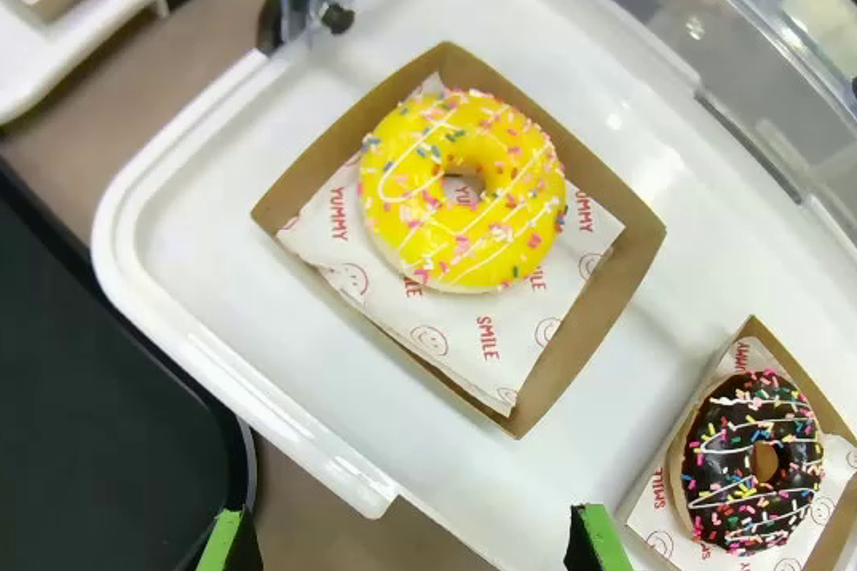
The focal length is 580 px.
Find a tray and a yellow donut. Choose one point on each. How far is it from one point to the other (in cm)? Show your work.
Tray: pixel (185, 263), depth ≈ 23.3 cm
Yellow donut: pixel (479, 246), depth ≈ 23.4 cm
Gap in the image plane ≈ 12.8 cm
Depth gap = 23.4 − 23.3 = 0.1 cm
Straight-line distance = √(gap in the image plane² + depth gap²) = √(12.8² + 0.1²) = 12.8 cm
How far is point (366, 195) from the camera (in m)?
0.23
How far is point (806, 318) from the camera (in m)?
0.32
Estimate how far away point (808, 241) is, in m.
0.32
